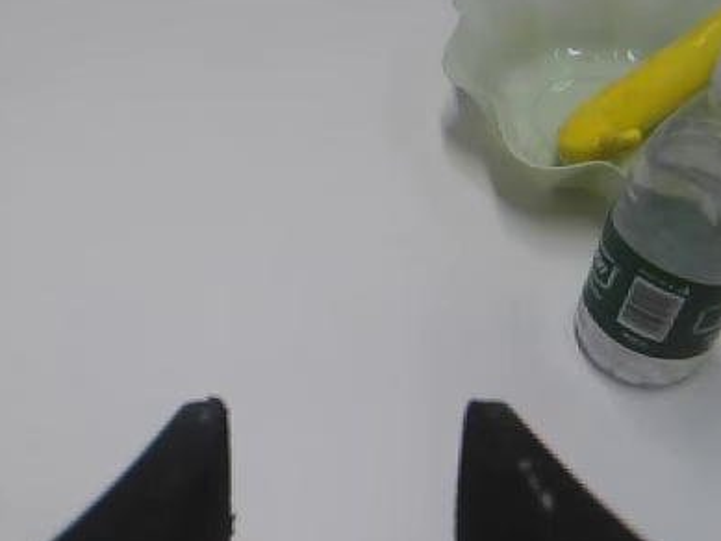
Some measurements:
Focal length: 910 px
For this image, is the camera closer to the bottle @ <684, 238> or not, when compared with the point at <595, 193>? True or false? true
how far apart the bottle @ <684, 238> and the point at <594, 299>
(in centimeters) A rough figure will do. 6 centimeters
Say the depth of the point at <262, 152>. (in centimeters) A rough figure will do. 51 centimeters
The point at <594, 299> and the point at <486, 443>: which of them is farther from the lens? the point at <594, 299>
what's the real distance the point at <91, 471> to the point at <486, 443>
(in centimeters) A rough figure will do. 31 centimeters
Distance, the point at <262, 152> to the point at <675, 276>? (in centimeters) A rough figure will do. 24 centimeters
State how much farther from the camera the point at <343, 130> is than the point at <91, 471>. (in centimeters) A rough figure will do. 15 centimeters
